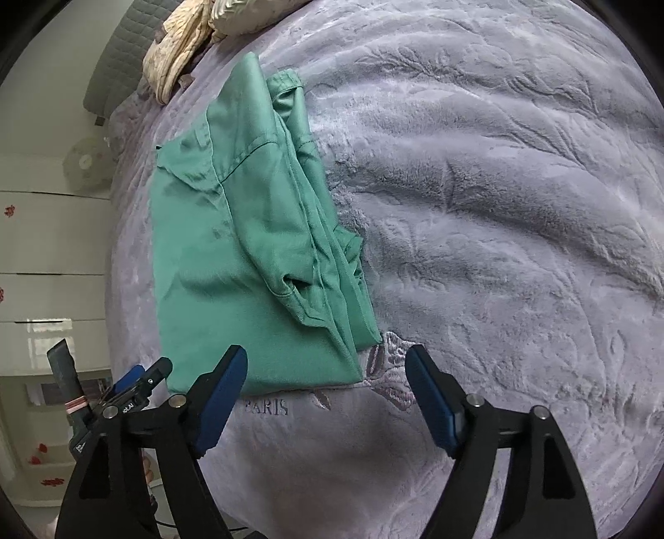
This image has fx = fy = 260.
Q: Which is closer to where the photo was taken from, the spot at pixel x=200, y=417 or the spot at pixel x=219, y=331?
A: the spot at pixel x=200, y=417
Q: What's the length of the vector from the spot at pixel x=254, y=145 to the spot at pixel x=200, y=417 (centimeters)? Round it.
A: 20 centimeters
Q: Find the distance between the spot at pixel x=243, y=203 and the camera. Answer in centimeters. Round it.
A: 20 centimeters
